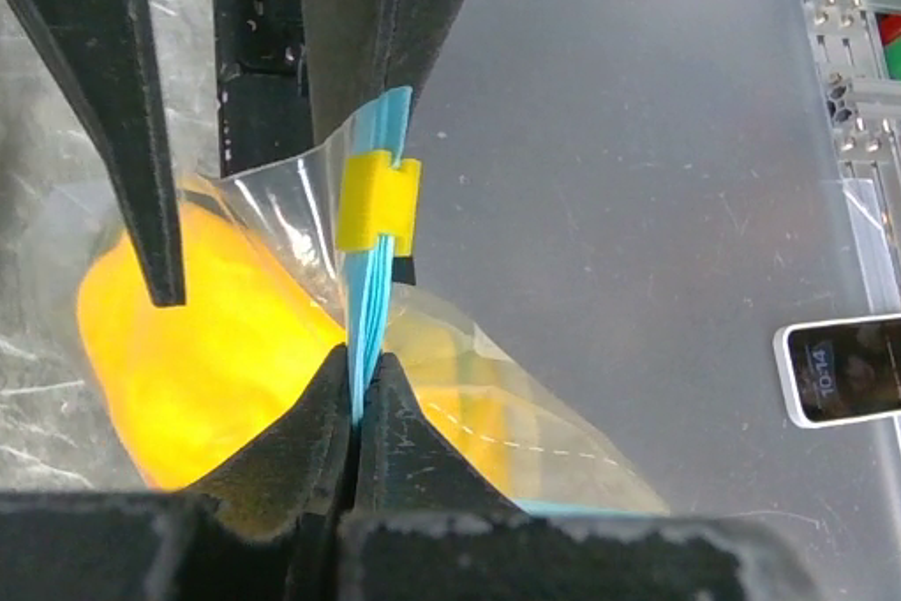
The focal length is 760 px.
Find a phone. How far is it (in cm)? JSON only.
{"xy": [856, 363], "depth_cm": 57.4}
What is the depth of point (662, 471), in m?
0.514
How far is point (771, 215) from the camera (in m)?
0.595
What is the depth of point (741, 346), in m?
0.558
